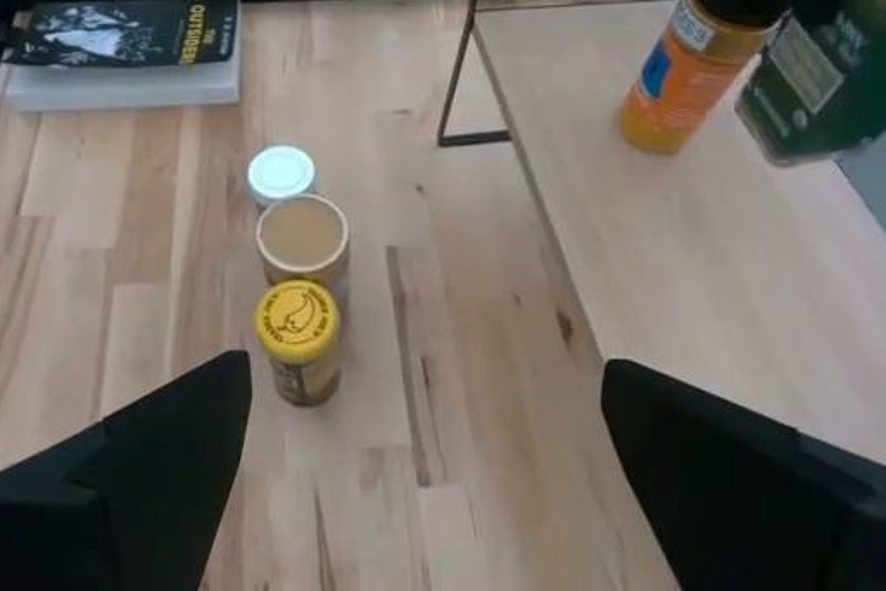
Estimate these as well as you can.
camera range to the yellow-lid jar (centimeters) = 32.5
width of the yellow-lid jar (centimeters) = 4.2
